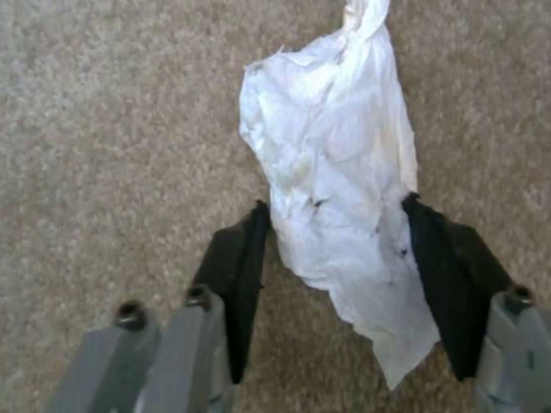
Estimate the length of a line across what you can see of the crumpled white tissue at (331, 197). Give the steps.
Physical size ≈ 5.7 cm
Opposite edges: (269, 209), (417, 182)
Size in pixels = √((417 − 269)² + (209 − 182)²) = 150 px
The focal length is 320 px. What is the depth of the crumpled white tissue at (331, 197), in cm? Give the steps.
Distance from the camera = focal length × physical size ÷ size in pixels = 320 × 5.7 ÷ 150 = 12.2 cm
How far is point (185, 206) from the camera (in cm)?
13.4
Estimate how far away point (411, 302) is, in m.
0.110
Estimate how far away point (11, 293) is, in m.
0.132
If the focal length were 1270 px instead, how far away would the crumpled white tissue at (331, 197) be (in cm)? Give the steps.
Distance from the camera = focal length × physical size ÷ size in pixels = 1270 × 5.7 ÷ 150 = 48.3 cm
